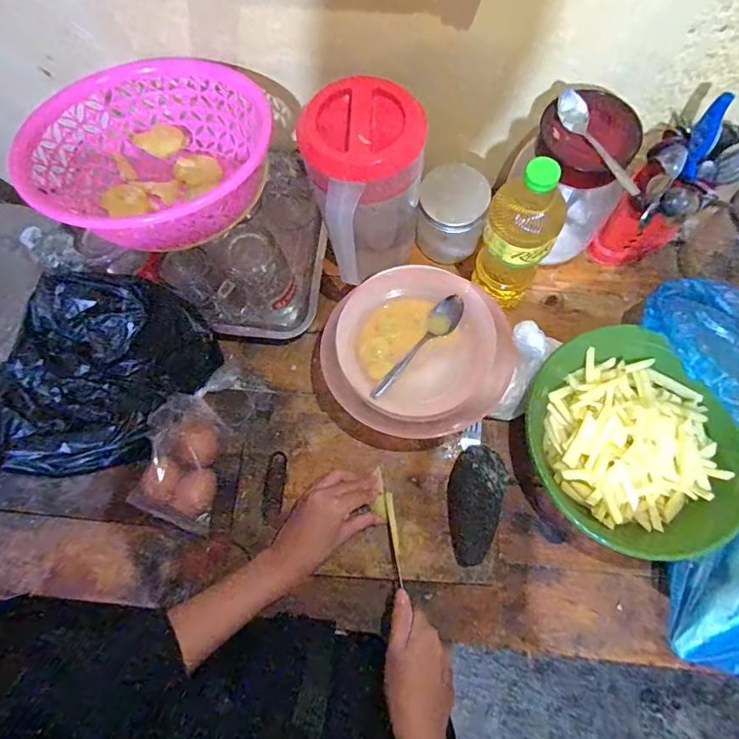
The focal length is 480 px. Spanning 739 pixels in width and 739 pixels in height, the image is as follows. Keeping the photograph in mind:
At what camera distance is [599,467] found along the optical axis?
52.4cm

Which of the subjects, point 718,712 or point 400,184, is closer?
point 400,184

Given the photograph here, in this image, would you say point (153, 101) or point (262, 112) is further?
point (153, 101)

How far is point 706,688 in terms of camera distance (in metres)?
1.191

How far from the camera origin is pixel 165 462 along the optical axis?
0.562 meters

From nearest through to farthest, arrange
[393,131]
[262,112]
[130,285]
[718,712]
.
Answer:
[393,131] < [262,112] < [130,285] < [718,712]

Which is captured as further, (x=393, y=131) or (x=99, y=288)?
(x=99, y=288)

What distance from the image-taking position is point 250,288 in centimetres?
57.8

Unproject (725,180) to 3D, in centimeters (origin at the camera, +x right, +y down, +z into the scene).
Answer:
(42.1, -22.4, 53.1)

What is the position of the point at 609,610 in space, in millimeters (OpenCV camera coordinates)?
(268, 266, 534)

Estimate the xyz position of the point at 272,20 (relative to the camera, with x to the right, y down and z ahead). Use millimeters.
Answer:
(-108, -394, 519)

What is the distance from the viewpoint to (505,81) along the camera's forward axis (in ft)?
1.762

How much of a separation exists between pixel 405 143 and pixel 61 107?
0.408 meters

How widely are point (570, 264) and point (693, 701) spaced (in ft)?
4.019

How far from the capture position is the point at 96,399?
605 millimetres

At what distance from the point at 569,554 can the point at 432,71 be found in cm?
58.8

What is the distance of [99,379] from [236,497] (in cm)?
22.7

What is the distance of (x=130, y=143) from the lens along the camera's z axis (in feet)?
1.980

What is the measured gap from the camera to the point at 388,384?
561 millimetres

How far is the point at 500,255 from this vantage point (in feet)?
1.649

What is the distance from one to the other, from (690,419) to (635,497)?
0.116 meters

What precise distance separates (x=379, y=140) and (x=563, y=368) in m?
0.331

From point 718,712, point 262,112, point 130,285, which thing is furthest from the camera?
point 718,712
